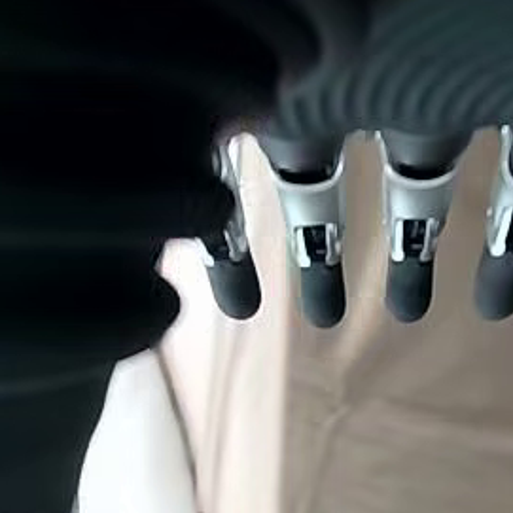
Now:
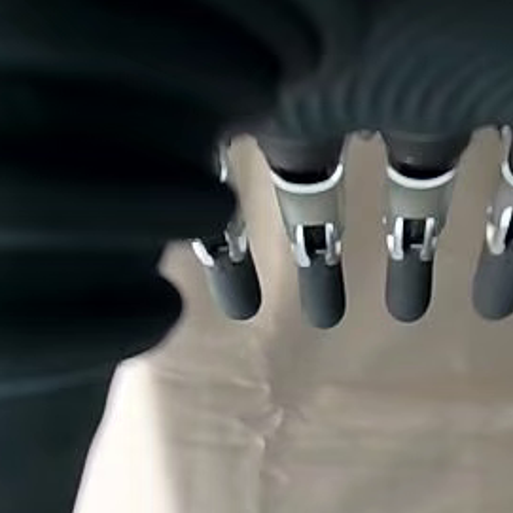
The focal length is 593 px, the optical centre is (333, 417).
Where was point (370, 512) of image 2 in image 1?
[389, 477]
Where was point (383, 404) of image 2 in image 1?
[411, 415]
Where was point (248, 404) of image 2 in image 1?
[327, 401]
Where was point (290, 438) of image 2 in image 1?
[347, 423]
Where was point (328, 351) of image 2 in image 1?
[380, 377]
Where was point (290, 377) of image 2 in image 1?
[353, 388]
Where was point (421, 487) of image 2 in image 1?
[429, 472]
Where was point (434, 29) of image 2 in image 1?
on the gripper
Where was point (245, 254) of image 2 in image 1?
on the gripper
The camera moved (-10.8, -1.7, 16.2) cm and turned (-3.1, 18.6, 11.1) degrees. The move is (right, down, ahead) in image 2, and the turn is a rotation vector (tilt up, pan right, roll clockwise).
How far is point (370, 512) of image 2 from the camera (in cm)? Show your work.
Match in image 1: (389, 477)
Lens distortion: small
With the camera's turn undone = (389, 477) rotated by (3.1, -18.6, -11.1) degrees = (203, 452)
Shift in x = 203 - 370 = -167 px
Pixels from centre = 203 - 333 = -130 px
Depth = (focal length × move right - pixels from centre × move ahead) / shift = (593 × (-10.8) - (-130) × 16.2) / (-167) = (-6404.4 - (-2106)) / (-167) = -4298.4 / (-167) = 25.7 cm
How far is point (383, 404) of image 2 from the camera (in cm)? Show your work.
Match in image 1: (411, 415)
Lens distortion: small
With the camera's turn undone = (411, 415) rotated by (3.1, -18.6, -11.1) degrees = (213, 386)
Shift in x = 213 - 383 = -170 px
Pixels from centre = 213 - 333 = -120 px
Depth = (focal length × move right - pixels from centre × move ahead) / shift = (593 × (-10.8) - (-120) × 16.2) / (-170) = (-6404.4 - (-1944)) / (-170) = -4460.4 / (-170) = 26.2 cm
